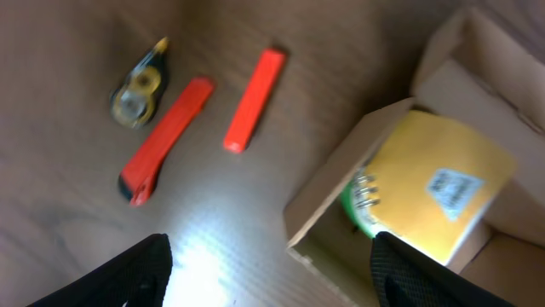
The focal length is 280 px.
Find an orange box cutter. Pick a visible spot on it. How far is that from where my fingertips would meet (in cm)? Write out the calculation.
Where the fingertips would meet: at (269, 254), depth ≈ 9.5 cm
Orange box cutter: at (140, 170), depth ≈ 27.6 cm
Ahead = object depth - fingertip depth = 27.6 - 9.5 = 18.1 cm
Right of the fingertips ≈ -12.9 cm
Down from the fingertips ≈ -1.6 cm
Distance = sqrt(ahead^2 + right^2 + down^2) = sqrt(18.1^2 + (-12.9)^2 + (-1.6)^2) = 22.3 cm
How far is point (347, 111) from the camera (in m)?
0.291
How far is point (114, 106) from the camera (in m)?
0.280
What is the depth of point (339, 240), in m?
0.291
